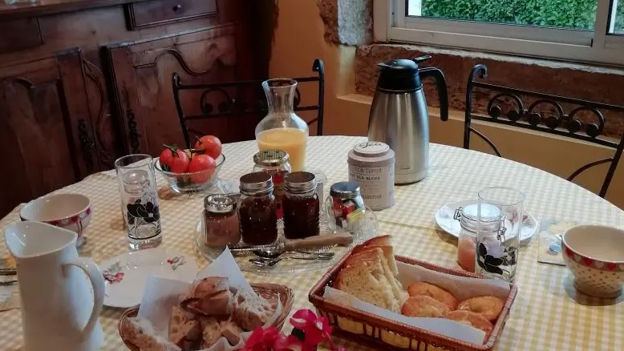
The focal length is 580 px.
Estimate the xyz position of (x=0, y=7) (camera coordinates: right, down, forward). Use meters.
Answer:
(-0.98, -0.53, 1.84)

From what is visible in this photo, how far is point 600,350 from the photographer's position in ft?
2.59

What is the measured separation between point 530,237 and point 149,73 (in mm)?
1623

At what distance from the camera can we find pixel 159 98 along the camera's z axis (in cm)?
229

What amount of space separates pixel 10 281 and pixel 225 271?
421 mm

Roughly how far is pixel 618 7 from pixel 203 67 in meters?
1.53

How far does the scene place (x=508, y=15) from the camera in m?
2.13

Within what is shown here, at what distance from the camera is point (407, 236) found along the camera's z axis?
1.11 m

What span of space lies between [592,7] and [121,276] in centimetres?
172

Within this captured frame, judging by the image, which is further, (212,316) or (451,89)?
(451,89)

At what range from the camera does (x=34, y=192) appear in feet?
6.55

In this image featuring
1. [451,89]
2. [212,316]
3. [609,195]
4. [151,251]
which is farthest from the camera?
[451,89]

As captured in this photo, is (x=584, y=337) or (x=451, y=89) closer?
(x=584, y=337)

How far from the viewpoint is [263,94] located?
7.64 ft

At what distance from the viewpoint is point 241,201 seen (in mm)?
1059

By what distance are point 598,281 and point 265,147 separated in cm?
77

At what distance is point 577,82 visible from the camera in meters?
1.91

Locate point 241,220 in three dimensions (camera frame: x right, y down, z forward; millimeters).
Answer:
(-128, 82, 1064)

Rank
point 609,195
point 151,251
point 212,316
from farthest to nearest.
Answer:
point 609,195 → point 151,251 → point 212,316

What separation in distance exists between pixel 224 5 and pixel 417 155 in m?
1.42

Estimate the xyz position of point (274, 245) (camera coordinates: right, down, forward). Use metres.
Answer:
(-0.07, 0.13, 1.07)

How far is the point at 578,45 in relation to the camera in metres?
1.95

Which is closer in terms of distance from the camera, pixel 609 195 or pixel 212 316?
pixel 212 316
